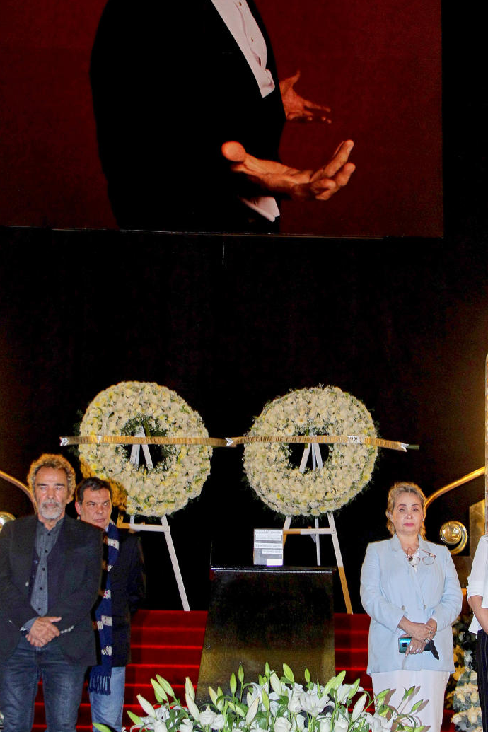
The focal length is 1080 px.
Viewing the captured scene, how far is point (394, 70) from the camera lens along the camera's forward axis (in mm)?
8919

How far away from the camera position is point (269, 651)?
428cm

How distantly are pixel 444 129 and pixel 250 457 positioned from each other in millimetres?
3283

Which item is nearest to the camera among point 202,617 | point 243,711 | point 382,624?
point 243,711

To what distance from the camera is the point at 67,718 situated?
412 centimetres

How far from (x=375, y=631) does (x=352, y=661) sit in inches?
80.5

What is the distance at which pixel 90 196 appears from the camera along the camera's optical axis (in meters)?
8.74

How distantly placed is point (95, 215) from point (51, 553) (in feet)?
16.1

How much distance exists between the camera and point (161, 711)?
335 cm

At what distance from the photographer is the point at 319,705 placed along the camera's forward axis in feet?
10.8

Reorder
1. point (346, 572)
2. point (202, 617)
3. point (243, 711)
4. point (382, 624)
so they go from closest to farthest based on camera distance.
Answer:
point (243, 711), point (382, 624), point (202, 617), point (346, 572)

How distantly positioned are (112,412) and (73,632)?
12.4ft

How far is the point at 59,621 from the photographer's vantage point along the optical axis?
13.5 feet

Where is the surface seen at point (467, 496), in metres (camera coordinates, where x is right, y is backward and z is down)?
(1.74, -8.39, 1.02)

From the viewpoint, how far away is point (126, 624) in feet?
15.4

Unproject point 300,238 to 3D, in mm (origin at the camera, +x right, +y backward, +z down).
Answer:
(460, -8790, -1042)

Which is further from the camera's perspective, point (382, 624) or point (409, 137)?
point (409, 137)

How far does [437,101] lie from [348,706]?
6.14 metres

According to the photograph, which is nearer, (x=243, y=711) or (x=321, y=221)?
(x=243, y=711)

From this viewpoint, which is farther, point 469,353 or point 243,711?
point 469,353

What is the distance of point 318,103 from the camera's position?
8945mm

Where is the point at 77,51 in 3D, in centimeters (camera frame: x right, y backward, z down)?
(-139, -894, -262)

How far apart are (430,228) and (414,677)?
17.1 feet
